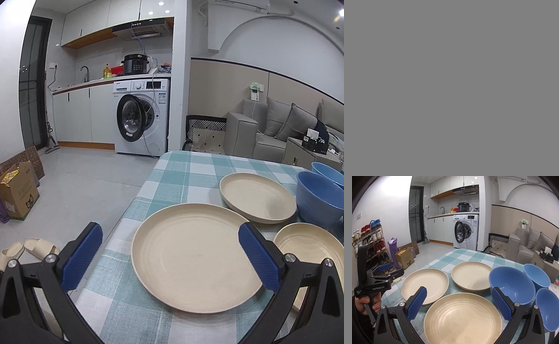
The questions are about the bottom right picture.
In this picture, how far from the camera is the spot at 424,208, in metres? Round it.
Looks like 1.9 m.

In this picture, how far from the camera is the spot at 480,220, in metres? Round it.
Looks like 1.3 m.

In this picture, how far from the camera is the spot at 403,247, in metres? Round it.
Looks like 1.4 m.

In this picture, how far from the camera is the spot at 424,229, in metres? Round it.
Looks like 2.3 m.

In this picture, how far from the camera is the spot at 409,249, in metres? Round it.
Looks like 1.2 m.

In this picture, how far from the camera is the spot at 464,214, in metres? Round it.
Looks like 1.4 m.

So is the spot at 509,290 further from the camera than 0.1 m, would you say? Return a boolean.
True

distance the spot at 424,229 and the spot at 409,249
In metres, please. Round it.
About 1.4 m apart.

